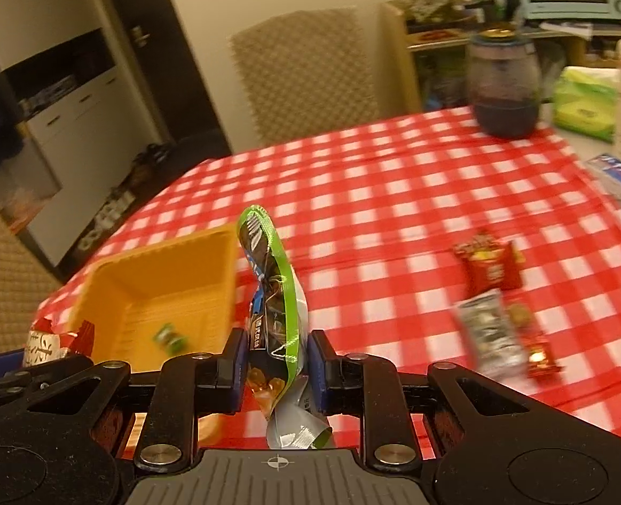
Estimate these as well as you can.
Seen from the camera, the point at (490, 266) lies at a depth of 14.1 inches.
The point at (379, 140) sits 27.1 inches from the camera.
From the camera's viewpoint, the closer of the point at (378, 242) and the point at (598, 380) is the point at (598, 380).
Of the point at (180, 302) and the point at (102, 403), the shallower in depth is the point at (102, 403).
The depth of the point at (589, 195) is 16.5 inches.
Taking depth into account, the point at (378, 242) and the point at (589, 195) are 11.5 inches apart.
